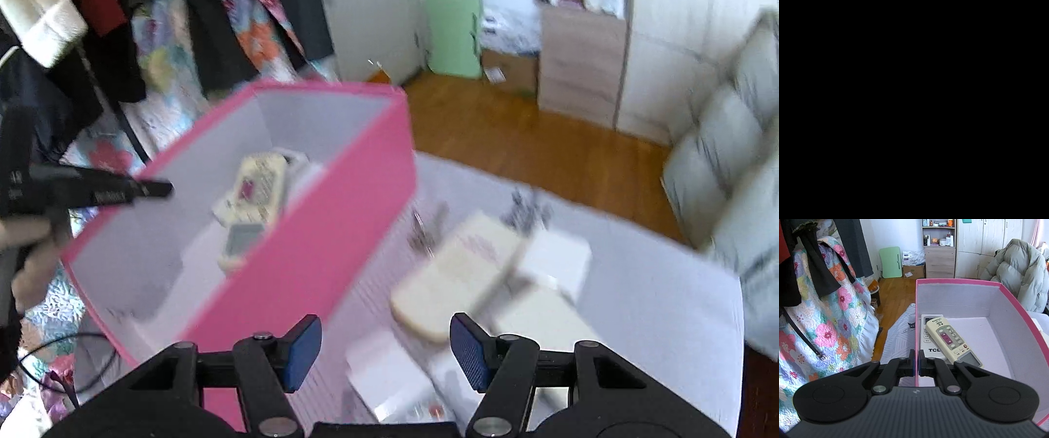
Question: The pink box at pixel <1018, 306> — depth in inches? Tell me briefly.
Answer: About 7.3 in.

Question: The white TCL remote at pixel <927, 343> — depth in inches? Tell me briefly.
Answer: About 9.6 in.

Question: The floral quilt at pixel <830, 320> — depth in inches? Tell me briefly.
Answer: About 22.9 in.

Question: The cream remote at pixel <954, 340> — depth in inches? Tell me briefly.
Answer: About 9.1 in.

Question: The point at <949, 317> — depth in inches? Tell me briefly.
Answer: About 12.4 in.

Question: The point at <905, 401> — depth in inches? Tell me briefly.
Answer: About 2.0 in.

